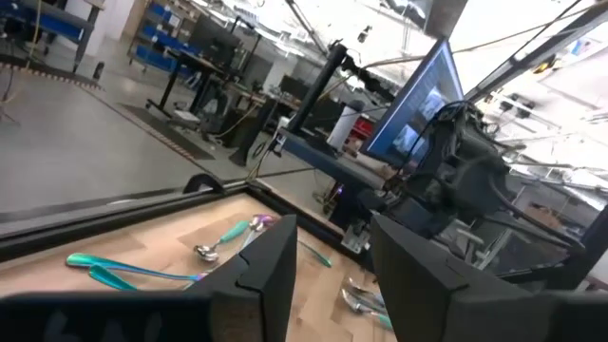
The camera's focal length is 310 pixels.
- pixel <587, 112> depth estimate: 4.1 m.
- pixel <288, 54>/pixel <43, 199> farther from lens: Pixel <288, 54>.
- farther-by pixel <172, 96> vs pixel <179, 223>: 4.1 m.
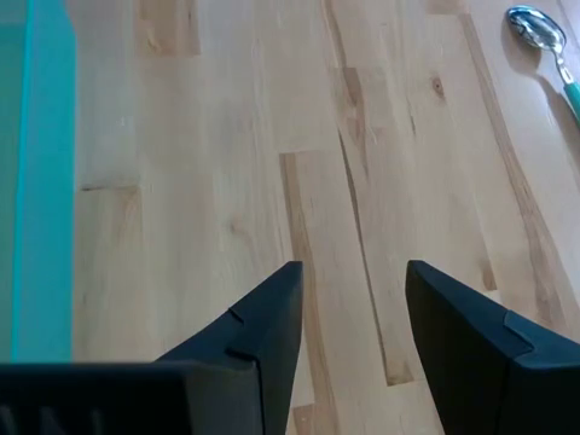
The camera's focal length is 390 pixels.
- pixel <338, 162> depth estimate: 0.3 m.
- pixel <227, 332>/pixel <562, 193> farther from lens: Pixel <562, 193>.
- farther-by pixel <152, 53> vs pixel <489, 386>: 0.2 m.
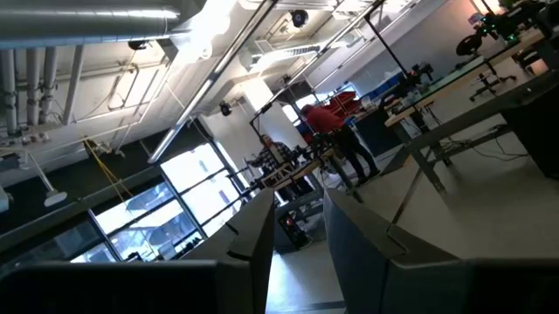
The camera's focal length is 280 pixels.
- pixel <217, 117> depth estimate: 5.7 m.
- pixel <169, 127>/pixel <376, 78> farther from lens: Pixel <169, 127>.
- farther-by pixel <237, 166> vs pixel <506, 139>: 2.8 m.
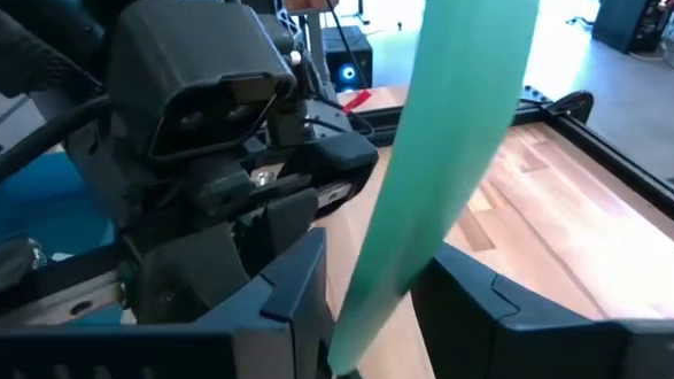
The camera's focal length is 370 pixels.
- pixel <400, 345> depth estimate: 0.3 m.
- pixel <331, 264>/pixel <605, 54> farther from lens: Pixel <605, 54>.
- farther-by pixel <385, 35> vs pixel <75, 152>: 3.3 m.
